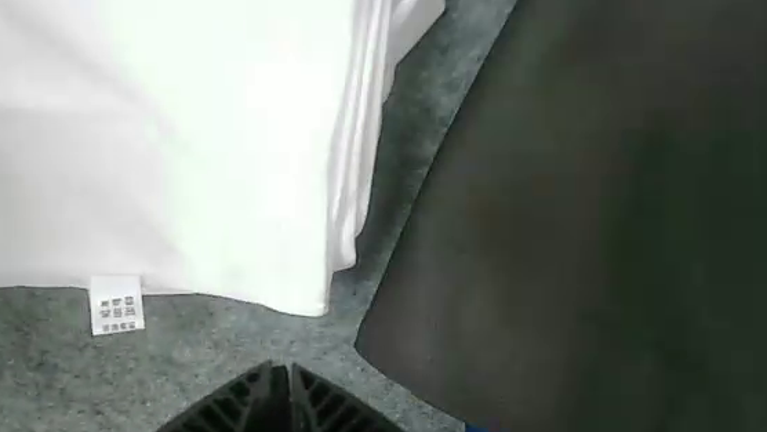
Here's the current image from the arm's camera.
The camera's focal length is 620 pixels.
In camera coordinates, the small label at x=115, y=296 has a depth of 0.201 m.
The width across the small label at x=115, y=296 works out to 0.017 m.
